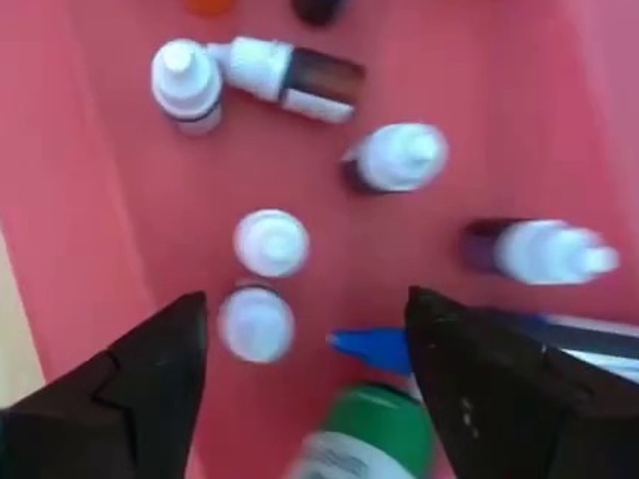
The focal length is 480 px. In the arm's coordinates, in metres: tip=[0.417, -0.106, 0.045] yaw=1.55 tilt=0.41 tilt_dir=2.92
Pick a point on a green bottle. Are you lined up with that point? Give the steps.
Green bottle: at (366, 435)
Where the gripper would land: (277, 283)
Error right in the image ≈ 0.020 m
Error up in the image ≈ -0.037 m
Image right, in the arm's axes = (cos(yaw), sin(yaw)) = (cos(1.55), sin(1.55)) = (0.021, 1.000)
Image up, in the arm's axes = (-sin(yaw), cos(yaw)) = (-1.000, 0.021)
Move = error right * image right + error up * image up = 0.020 * (0.021, 1.000) + (-0.037) * (-1.000, 0.021) = (0.037, 0.019) m
Goal = tip + move = (0.417, -0.106) + (0.037, 0.019) = (0.454, -0.087) m
Distance to move = sqrt(0.037^2 + 0.019^2) = 0.042 m
Lined up (within 0.02 m)? 0.042 >= 0.02, so no
